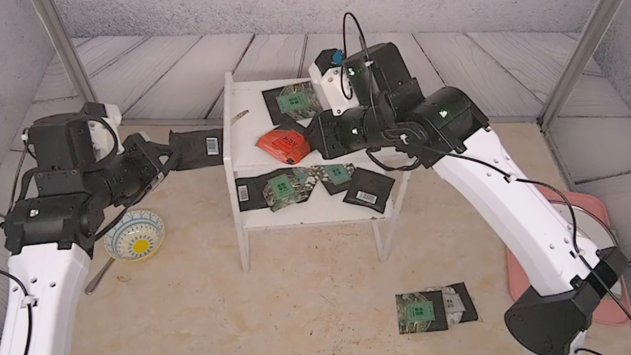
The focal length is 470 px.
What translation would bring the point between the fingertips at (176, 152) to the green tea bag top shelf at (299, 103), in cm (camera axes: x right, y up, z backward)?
19.0, 8.3, -6.9
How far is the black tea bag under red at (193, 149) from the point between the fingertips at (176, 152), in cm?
2.5
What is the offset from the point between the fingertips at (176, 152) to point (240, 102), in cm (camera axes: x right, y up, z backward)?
8.7, 8.7, -9.0
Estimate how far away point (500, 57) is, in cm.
113.7
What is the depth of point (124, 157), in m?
0.63
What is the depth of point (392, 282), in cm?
94.9
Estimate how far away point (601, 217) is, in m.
1.02
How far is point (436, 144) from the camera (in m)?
0.50
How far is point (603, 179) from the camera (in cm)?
106.3
